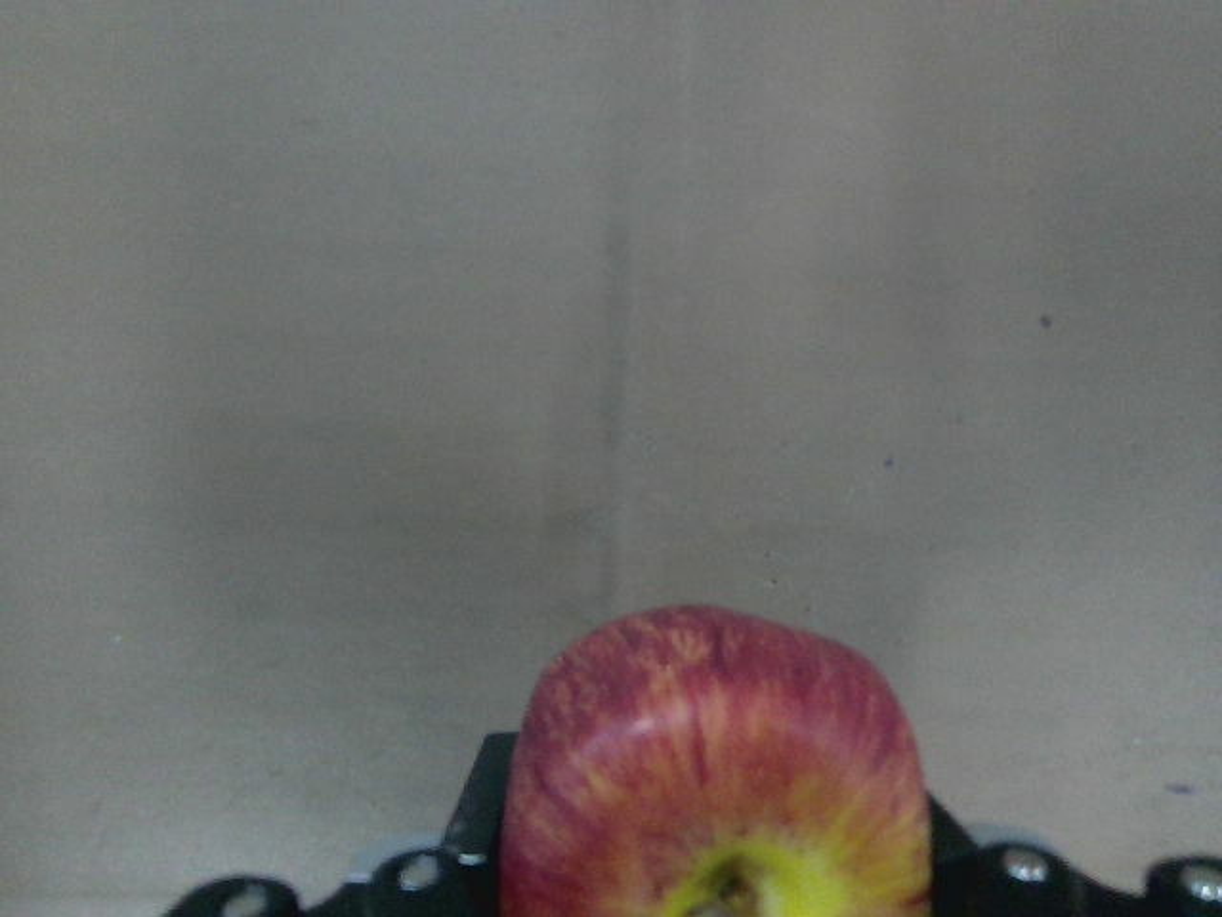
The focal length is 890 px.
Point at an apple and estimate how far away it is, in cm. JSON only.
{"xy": [715, 765], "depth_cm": 12.2}
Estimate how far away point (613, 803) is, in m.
0.121
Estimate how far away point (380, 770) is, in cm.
18.8
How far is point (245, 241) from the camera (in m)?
0.186
